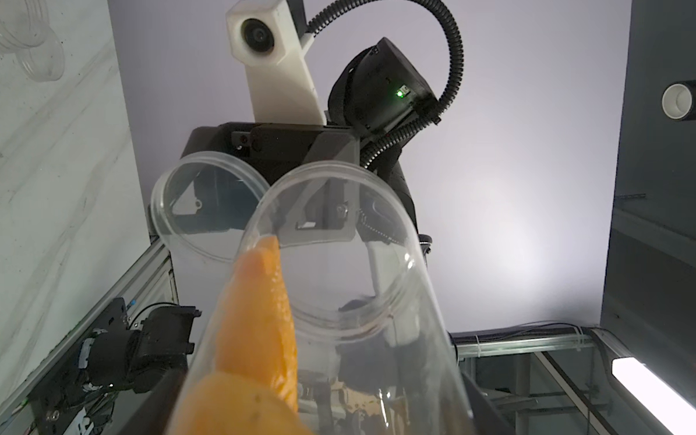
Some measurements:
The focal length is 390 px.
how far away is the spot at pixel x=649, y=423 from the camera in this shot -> roughly 74.6 centimetres
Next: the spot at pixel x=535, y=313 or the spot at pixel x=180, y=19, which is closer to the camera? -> the spot at pixel x=180, y=19
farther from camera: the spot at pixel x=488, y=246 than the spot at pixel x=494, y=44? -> yes
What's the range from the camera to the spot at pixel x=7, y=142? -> roughly 38.9 centimetres
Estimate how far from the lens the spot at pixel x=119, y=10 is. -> roughly 66.1 centimetres
